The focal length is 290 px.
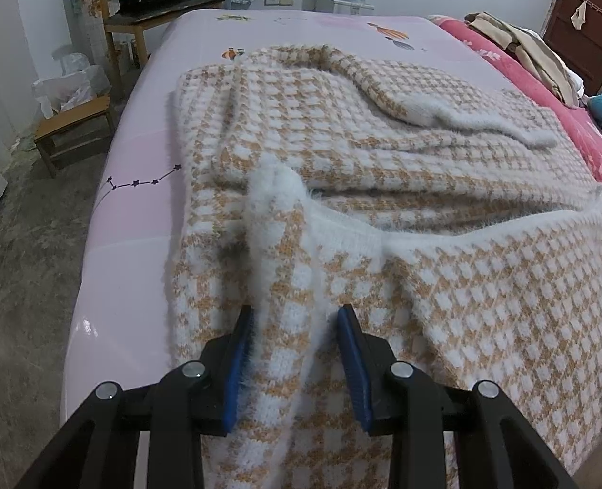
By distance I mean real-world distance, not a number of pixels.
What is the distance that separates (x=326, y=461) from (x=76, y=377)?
4.86 inches

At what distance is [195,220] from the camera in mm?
127

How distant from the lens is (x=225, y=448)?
0.079m

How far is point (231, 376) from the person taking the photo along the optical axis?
77 millimetres

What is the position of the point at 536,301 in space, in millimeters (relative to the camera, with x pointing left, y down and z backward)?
(-122, 29, -114)

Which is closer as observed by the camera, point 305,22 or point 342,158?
point 342,158

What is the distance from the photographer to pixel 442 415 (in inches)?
2.42

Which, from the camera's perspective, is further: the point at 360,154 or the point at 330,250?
the point at 360,154

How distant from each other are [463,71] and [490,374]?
1.530 feet

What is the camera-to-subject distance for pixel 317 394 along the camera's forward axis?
9.6cm

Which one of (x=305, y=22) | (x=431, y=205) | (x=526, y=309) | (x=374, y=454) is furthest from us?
(x=305, y=22)

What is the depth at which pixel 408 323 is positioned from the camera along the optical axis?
0.115 metres

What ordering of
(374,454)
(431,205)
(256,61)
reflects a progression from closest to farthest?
1. (374,454)
2. (431,205)
3. (256,61)

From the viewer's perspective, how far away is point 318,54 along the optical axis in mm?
224

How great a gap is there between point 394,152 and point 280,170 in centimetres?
7.0

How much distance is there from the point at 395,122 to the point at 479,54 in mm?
519

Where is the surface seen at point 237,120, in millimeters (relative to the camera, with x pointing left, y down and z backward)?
(35, -69, -150)

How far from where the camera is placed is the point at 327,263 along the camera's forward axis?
0.125 meters

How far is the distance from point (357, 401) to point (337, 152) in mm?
111

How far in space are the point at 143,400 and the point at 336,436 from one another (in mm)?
65

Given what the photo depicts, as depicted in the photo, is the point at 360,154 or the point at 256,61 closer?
the point at 360,154

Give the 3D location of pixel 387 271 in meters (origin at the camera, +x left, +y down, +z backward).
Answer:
(-0.039, 0.012, -0.127)

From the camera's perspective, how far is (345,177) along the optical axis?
13.7 centimetres
